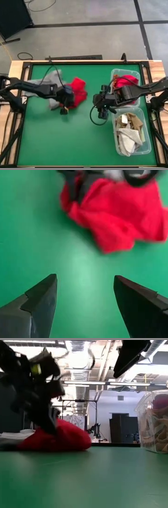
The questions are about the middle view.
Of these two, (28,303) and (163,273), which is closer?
(28,303)

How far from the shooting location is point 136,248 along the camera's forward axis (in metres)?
0.298

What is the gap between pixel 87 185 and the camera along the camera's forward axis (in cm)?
23.7

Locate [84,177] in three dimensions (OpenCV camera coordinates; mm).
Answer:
(0, -117, 232)

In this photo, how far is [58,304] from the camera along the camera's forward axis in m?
0.244

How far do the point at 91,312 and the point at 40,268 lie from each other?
11.3 centimetres

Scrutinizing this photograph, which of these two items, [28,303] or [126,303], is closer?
[28,303]

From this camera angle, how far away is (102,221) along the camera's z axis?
0.863 ft

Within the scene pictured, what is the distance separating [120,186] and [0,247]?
0.230 meters

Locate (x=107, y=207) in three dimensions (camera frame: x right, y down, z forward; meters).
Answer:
(0.041, -0.082, 0.274)

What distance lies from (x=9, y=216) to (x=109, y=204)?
17.8 cm

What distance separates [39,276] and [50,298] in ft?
0.575

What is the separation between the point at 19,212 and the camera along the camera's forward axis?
0.267 meters

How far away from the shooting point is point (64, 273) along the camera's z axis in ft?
0.846

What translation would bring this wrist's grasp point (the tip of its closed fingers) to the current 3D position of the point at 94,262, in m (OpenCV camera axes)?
(0.016, -0.005, 0.164)

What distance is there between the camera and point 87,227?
27.3cm

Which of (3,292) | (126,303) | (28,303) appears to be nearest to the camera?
(28,303)

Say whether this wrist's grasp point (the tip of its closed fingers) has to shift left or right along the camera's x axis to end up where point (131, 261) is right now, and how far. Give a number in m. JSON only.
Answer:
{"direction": "right", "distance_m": 0.084}

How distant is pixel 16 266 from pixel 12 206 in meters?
0.112

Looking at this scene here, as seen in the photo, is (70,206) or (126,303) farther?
(70,206)

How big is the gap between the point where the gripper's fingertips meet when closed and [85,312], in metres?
0.159

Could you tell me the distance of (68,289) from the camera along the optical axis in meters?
0.253

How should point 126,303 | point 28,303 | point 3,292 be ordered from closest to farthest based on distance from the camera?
point 28,303 → point 126,303 → point 3,292

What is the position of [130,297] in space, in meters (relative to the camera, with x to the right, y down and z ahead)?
(0.025, 0.024, 0.085)

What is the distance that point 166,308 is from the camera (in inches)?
2.53

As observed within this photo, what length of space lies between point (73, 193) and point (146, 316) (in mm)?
219

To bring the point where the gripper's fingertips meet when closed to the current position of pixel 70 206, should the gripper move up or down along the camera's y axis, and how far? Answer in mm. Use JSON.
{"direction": "up", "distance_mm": 100}
